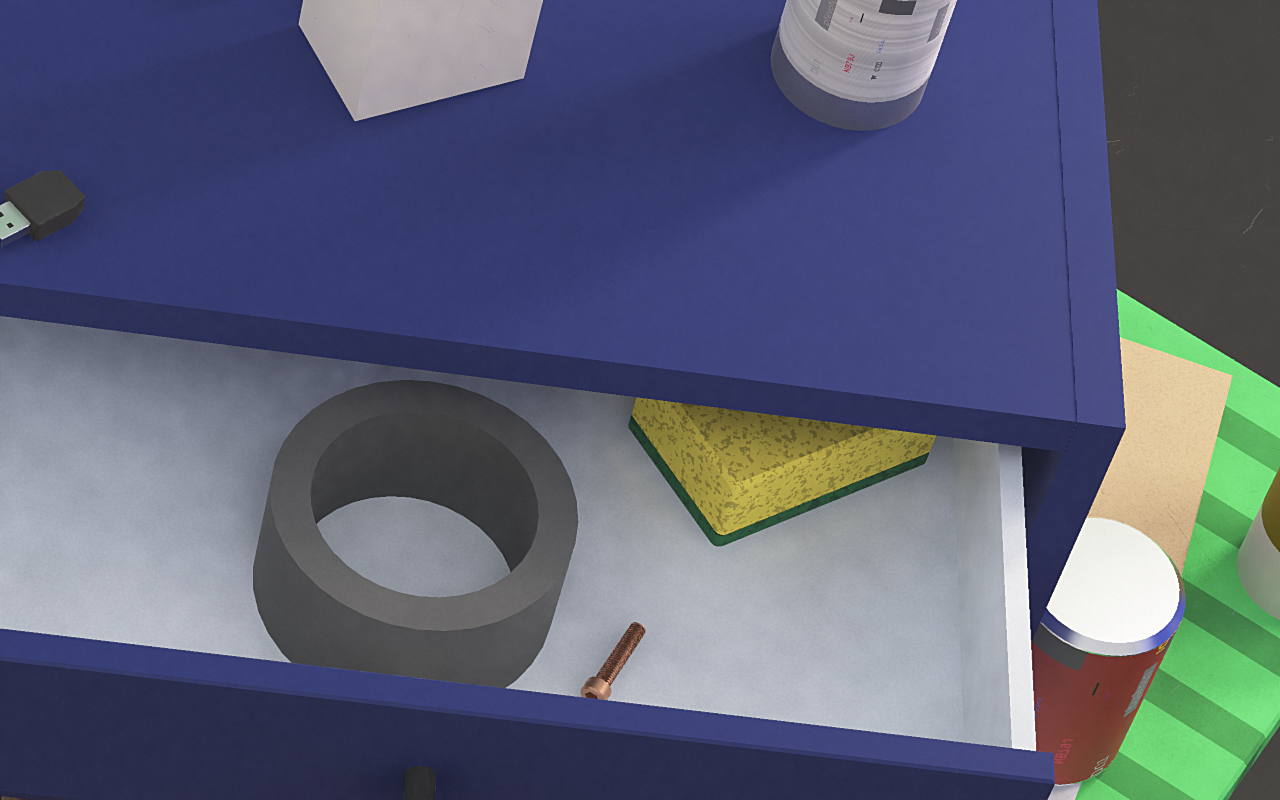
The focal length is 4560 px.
### The can located at (1101, 645) and the bolt located at (613, 664): which of them is farther from the lens?
the can

### In this picture, how far from the camera is the point at (621, 741)? Give it in metres.
1.43 m

### What depth would a depth sensor at the camera report for the USB stick located at (39, 207)? Give it in metres.
1.48 m

### For the log: distance between the can located at (1101, 645) and the point at (1157, 541)? Give it in metres.
0.16 m

### Depth to the point at (731, 11), please. Give it in metres.
1.61 m

### 1 m: is the point at (1157, 541) farther than that from the camera? Reply YES or NO.
YES

### I'm trying to figure out if the point at (184, 709) or the point at (1213, 222) is closer to the camera. Which?
the point at (184, 709)

